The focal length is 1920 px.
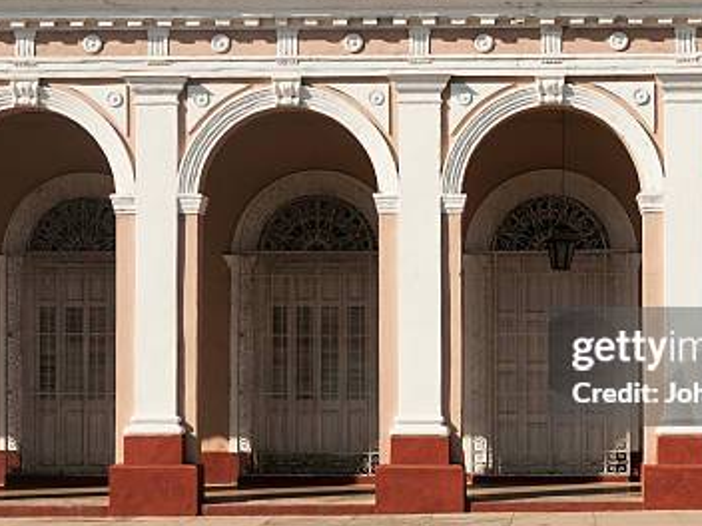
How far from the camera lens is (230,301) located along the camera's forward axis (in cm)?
1996

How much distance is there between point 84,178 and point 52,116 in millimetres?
1444

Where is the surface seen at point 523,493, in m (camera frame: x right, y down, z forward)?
(1.62, 2.16, 18.04)

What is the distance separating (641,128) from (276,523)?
471 cm

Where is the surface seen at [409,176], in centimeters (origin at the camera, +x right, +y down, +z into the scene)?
(52, -77, 1716)

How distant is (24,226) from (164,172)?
3358 millimetres

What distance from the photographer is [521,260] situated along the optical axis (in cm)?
1983

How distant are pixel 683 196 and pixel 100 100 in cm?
528

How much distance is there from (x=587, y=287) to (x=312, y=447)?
10.8ft

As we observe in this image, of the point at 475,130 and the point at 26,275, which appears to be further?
the point at 26,275

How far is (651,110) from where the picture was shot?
17.0 metres

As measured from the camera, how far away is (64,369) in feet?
66.5

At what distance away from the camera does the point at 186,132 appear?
56.9ft

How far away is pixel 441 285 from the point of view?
1711 centimetres

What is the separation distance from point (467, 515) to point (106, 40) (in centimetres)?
531

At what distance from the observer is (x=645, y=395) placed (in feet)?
56.1

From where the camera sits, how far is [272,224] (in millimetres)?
20085

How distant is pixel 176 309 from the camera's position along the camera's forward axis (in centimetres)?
1730

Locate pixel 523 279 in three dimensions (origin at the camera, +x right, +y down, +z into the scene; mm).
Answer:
(1781, 176, 19835)

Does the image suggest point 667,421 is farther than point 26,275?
No
